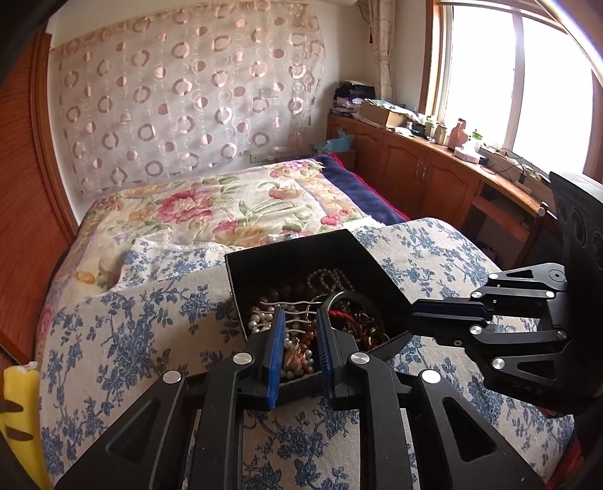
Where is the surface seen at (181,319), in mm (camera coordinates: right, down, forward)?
(-123, 65, 211)

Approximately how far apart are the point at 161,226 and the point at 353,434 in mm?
947

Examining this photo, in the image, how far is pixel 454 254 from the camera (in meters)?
0.312

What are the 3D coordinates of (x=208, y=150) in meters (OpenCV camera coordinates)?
(-0.766, -0.878, 1.680)

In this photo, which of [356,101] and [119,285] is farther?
[356,101]

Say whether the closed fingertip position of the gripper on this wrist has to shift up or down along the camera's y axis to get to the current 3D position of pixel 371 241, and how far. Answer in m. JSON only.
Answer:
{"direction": "up", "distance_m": 0.056}

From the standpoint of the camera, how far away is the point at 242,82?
4.646 feet

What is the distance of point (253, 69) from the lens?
1.366m

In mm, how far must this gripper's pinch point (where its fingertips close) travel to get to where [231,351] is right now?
101

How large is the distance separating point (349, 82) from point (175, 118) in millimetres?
1505

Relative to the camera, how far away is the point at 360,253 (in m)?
0.223

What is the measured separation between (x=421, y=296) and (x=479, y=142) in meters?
1.553

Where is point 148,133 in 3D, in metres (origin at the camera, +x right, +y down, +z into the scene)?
(-1.188, -0.960, 1.329)

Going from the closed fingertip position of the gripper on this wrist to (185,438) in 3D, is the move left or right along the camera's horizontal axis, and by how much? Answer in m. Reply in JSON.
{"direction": "left", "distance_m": 0.035}

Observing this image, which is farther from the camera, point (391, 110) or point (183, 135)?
point (183, 135)

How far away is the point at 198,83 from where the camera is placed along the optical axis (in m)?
1.270

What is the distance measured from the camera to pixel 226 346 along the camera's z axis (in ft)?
0.636

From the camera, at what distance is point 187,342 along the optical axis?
0.193 metres

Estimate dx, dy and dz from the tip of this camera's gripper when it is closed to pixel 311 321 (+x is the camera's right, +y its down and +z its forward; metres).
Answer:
(0.009, 0.021, 0.062)

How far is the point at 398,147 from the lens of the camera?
4.468 ft

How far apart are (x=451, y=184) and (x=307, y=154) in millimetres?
1338

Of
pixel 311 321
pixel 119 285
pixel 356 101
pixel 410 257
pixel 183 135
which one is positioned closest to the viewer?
pixel 311 321

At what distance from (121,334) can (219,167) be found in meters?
1.909

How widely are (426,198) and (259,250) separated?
142.1 cm

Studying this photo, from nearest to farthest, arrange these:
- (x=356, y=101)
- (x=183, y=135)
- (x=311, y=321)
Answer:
1. (x=311, y=321)
2. (x=183, y=135)
3. (x=356, y=101)

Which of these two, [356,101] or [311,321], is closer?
[311,321]

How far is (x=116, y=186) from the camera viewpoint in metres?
1.423
